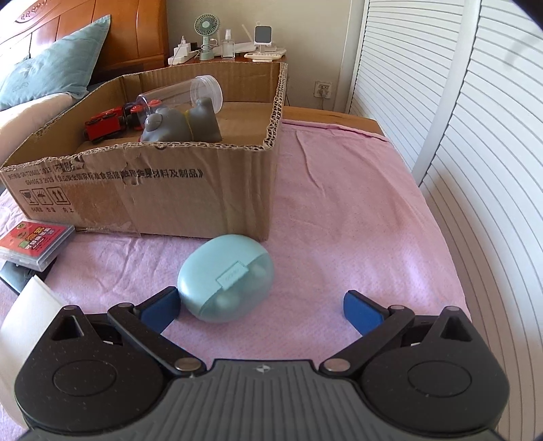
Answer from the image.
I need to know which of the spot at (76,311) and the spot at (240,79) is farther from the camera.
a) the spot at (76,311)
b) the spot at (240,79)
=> b
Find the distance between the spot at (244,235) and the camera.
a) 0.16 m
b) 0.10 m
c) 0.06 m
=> a
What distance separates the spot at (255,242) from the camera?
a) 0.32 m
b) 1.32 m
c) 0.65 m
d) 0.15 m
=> d
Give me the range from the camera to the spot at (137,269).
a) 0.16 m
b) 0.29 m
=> a
